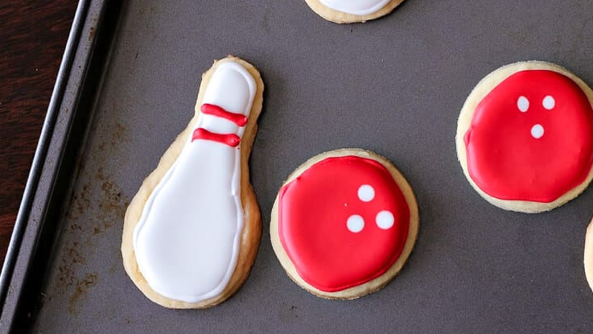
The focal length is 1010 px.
1. please estimate depth for the red icing on cookie near (343, 221)
(Unit: cm) Digits only.
41.0
2. How much distance separates the camera from the bowling ball cookie near (530, 137)? (Unit: cm) Digits only.
41.3
3. depth of the elongated white cookie near (201, 200)
(Unit: cm) Digits only.
41.3
